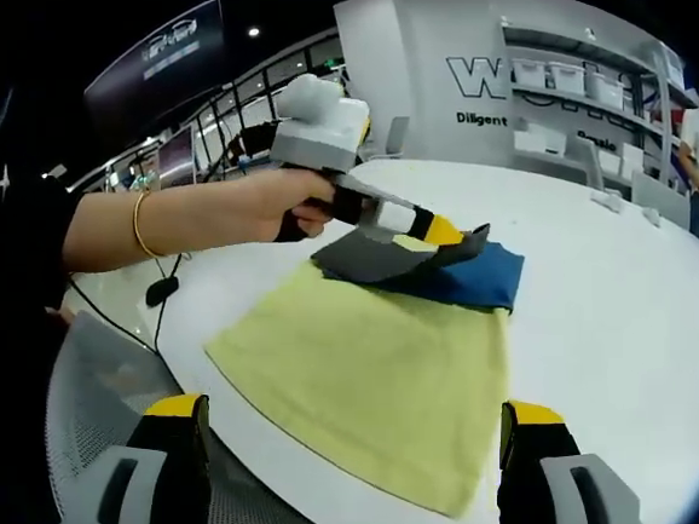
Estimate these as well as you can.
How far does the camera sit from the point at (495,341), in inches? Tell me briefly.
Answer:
From the viewpoint of this photo, the point at (495,341) is 9.6 inches away.
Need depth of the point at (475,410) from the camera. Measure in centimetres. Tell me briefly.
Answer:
The depth of the point at (475,410) is 18.5 centimetres.
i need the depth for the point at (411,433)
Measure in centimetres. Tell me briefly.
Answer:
The point at (411,433) sits 18.2 centimetres from the camera.
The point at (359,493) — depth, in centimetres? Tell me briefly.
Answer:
Along the camera's viewing axis, the point at (359,493) is 14.2 centimetres out.
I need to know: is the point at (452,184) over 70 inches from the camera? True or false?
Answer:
False.
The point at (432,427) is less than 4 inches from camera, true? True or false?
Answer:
False.
